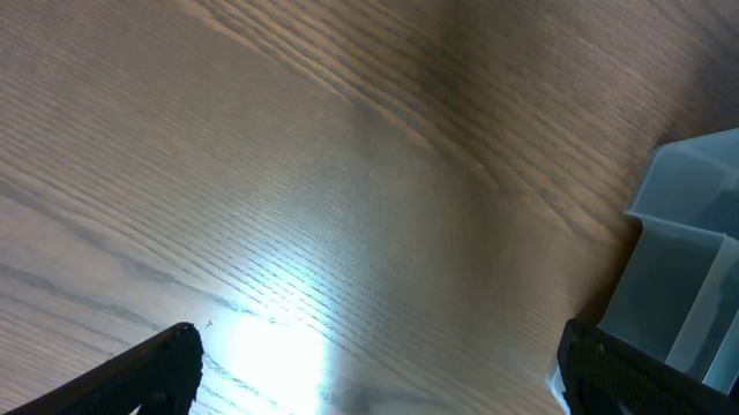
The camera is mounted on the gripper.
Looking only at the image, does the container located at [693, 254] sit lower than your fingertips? No
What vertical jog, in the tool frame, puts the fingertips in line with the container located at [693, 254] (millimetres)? Down by 71 mm
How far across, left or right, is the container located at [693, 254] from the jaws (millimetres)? Right by 226 mm
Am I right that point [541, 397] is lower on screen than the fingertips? Yes
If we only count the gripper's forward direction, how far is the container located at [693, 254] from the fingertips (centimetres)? 15.0 cm
